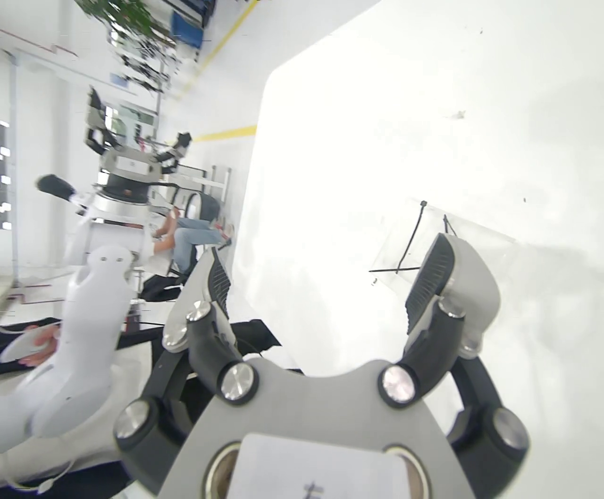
Q1. Is the spot at (416, 417) further away from the camera than the spot at (377, 223)? True or false?
A1. False.

Q2. Distance of the spot at (188, 194) from the lens? I need it in meters. Roughly is fine. Leave out the unit.
A2. 2.99

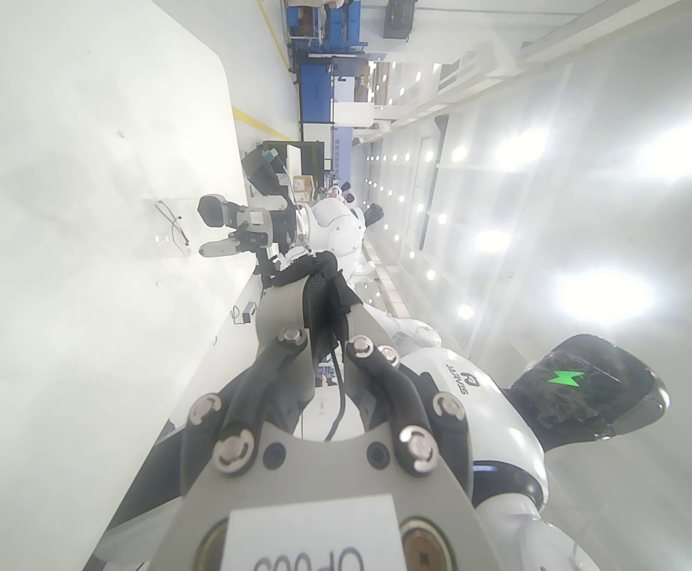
Q3. Is the spot at (95, 543) further away from the camera than the spot at (505, 206)? True or false?
A3. False.

Q4. Distance of the spot at (526, 284) from the lens? I need it in meters. Roughly is fine. Leave out the unit.
A4. 4.39

